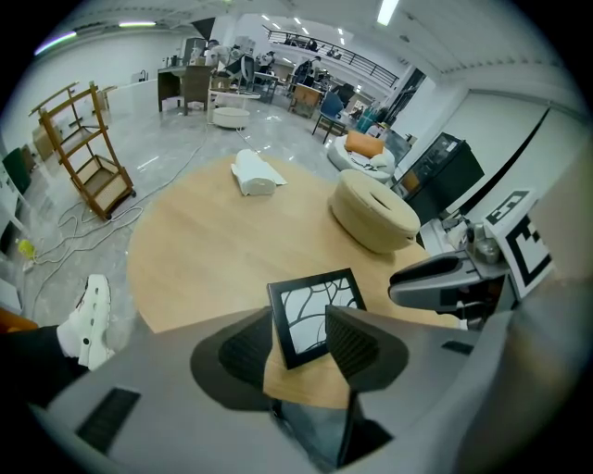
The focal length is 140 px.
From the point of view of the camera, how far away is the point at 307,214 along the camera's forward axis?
0.297 meters

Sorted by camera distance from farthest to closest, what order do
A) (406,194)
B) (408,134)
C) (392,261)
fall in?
1. (408,134)
2. (406,194)
3. (392,261)

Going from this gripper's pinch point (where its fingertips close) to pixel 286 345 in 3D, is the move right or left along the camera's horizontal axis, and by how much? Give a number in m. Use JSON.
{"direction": "left", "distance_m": 0.019}

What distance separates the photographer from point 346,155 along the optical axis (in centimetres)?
150.0

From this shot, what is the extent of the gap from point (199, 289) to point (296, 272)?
141mm

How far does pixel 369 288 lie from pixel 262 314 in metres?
0.239

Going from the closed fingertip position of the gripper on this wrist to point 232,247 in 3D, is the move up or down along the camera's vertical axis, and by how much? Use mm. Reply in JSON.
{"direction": "up", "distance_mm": 38}

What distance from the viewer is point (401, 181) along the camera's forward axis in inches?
46.26

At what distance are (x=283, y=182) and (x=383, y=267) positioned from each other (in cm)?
31.2

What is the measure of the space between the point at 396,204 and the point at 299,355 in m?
0.354

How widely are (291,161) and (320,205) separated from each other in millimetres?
1215

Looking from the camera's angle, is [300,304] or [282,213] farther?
[282,213]

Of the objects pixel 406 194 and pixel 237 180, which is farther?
pixel 406 194

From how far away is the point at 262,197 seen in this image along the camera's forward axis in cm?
28.0

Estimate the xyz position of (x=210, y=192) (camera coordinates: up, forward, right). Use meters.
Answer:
(0.089, 0.241, -0.166)

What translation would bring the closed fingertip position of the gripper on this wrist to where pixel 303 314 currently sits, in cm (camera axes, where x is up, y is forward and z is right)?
(-5.1, 6.7, 0.2)

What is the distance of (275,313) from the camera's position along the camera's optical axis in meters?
0.165

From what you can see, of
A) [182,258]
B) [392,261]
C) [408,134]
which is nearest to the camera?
[182,258]

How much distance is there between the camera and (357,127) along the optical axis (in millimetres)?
3568

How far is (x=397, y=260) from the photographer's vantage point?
33.0 centimetres

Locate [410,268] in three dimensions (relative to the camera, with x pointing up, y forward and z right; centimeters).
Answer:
(-4.3, 15.9, 15.7)

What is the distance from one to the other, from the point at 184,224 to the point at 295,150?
5.496 ft

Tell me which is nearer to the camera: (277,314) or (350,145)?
(277,314)

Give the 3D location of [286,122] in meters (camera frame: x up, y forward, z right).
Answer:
(2.130, 2.148, -0.167)

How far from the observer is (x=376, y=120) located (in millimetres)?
3614

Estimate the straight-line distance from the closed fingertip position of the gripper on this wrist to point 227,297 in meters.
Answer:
0.113

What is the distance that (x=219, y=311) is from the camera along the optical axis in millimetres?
150
